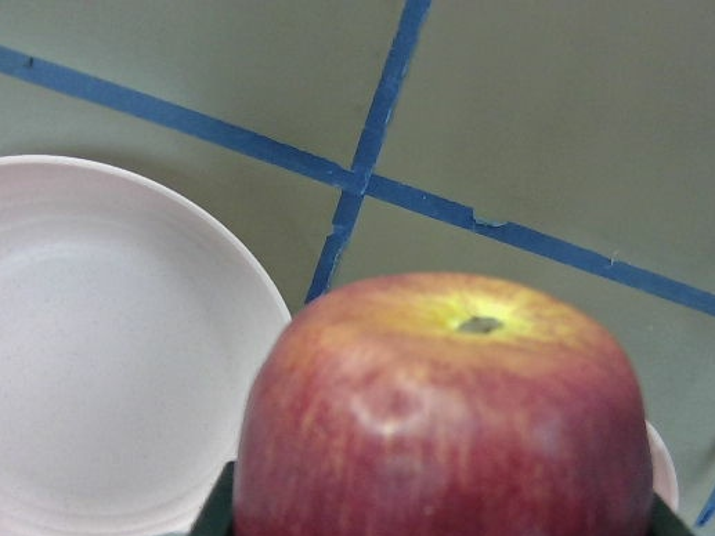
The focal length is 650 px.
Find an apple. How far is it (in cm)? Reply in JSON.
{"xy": [443, 486], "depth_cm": 9.6}
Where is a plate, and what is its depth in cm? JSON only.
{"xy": [103, 325], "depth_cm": 29.0}
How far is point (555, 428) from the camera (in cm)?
10.2
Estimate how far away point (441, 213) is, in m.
0.294
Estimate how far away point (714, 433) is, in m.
0.345
